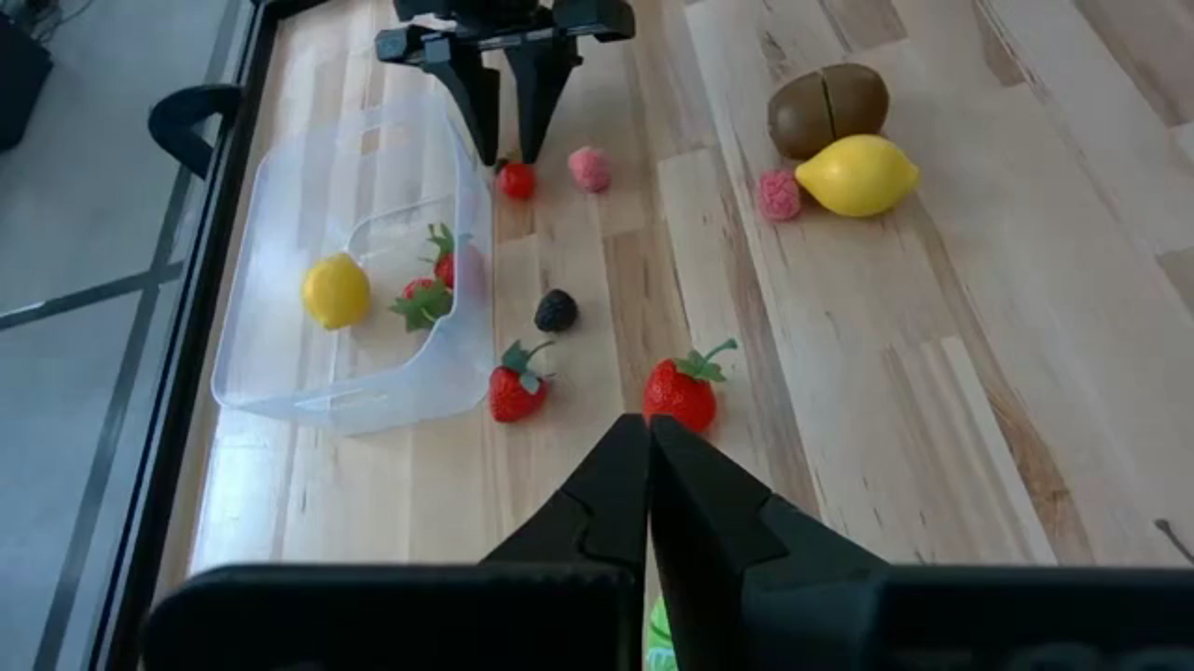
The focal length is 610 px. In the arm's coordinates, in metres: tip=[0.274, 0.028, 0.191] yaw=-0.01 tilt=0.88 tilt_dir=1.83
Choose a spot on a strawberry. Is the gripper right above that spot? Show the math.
Strawberry: at (430, 287)
Spot straight below the gripper: (759, 572)
Offset right in the image ≈ -0.190 m
Offset up in the image ≈ 0.184 m
Image right, in the arm's axes = (cos(yaw), sin(yaw)) = (cos(-0.01), sin(-0.01)) = (1.000, -0.010)
Image up, in the arm's axes = (-sin(yaw), cos(yaw)) = (0.010, 1.000)
Move = offset right · image right + offset up · image up = -0.190 · (1.000, -0.010) + 0.184 · (0.010, 1.000) = (-0.188, 0.186) m
Target = tip + move = (0.274, 0.028) + (-0.188, 0.186) = (0.086, 0.214) m
Length of the move = √((-0.188)² + 0.186²) = 0.264 m
Lined up (within 0.02 m)? 0.264 ≥ 0.02, so no
